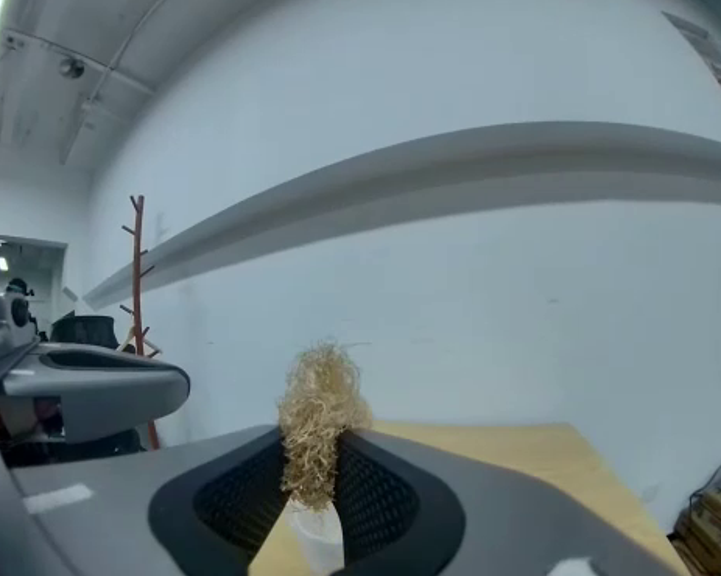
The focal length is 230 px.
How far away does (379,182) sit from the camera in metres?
0.719

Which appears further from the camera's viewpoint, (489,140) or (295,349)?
(295,349)

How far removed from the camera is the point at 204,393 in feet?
2.941

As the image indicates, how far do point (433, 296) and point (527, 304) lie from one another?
252 mm

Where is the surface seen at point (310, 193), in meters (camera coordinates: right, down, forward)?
(-0.156, -0.314, 0.745)

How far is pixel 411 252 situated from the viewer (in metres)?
0.682

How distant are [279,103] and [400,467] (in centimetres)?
99.9

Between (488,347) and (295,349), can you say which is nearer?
(488,347)

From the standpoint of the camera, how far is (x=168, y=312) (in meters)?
1.021

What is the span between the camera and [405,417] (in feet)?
2.113

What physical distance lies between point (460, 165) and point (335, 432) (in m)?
0.766

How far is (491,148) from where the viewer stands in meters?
0.583

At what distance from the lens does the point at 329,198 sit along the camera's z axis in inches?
30.29

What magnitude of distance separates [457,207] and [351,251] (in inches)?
13.09

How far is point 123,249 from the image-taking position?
1037mm

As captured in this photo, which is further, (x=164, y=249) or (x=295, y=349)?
(x=164, y=249)

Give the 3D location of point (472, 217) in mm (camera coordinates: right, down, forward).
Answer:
(313, -196, 639)

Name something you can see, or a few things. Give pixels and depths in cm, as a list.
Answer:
- straw-coloured scrub brush (318, 407): 8.7 cm
